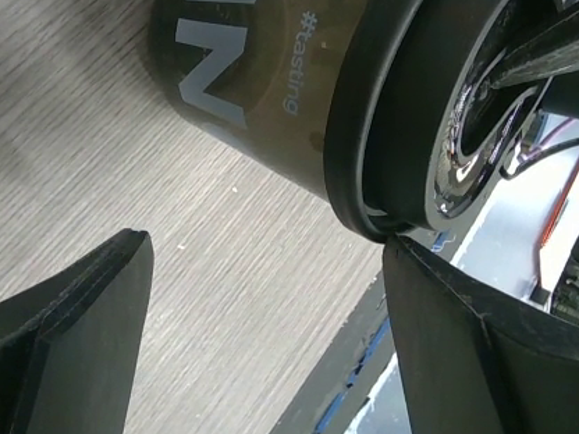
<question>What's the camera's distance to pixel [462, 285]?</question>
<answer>10.3 centimeters</answer>
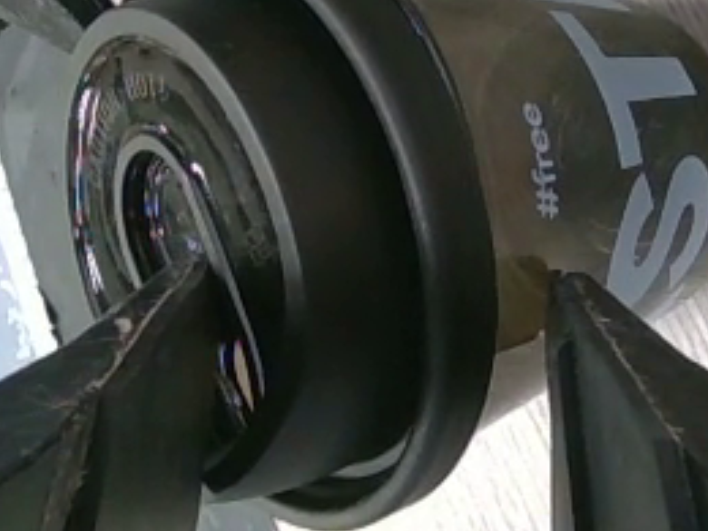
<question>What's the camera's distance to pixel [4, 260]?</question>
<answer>47.0 centimeters</answer>
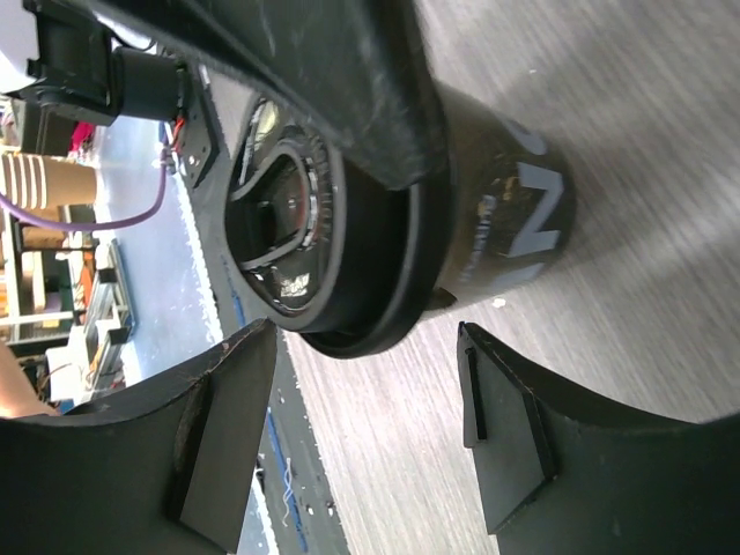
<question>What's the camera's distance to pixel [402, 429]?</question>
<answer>25.4 centimeters</answer>
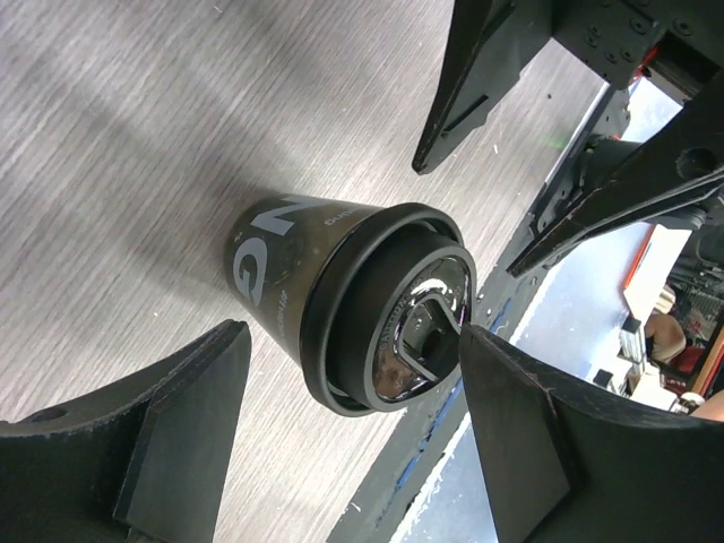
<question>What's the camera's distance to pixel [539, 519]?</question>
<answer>8.4 centimeters</answer>
